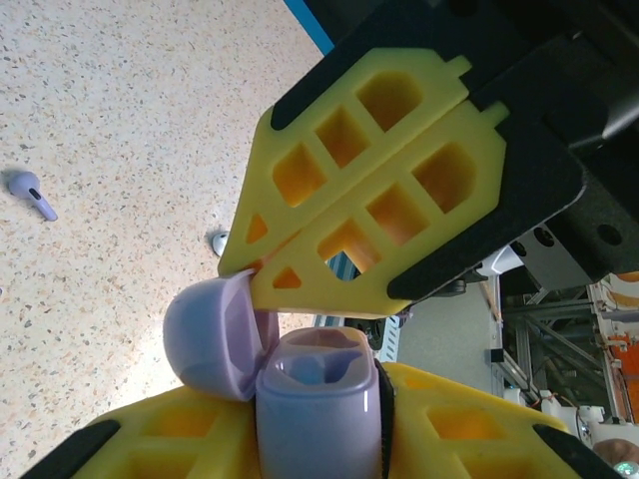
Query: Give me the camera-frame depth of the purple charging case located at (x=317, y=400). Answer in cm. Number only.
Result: 5.8
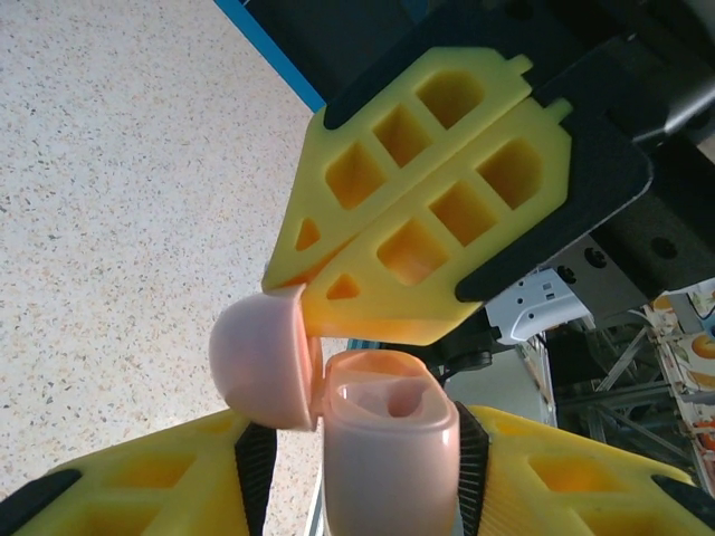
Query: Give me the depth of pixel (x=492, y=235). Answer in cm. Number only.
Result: 7.7
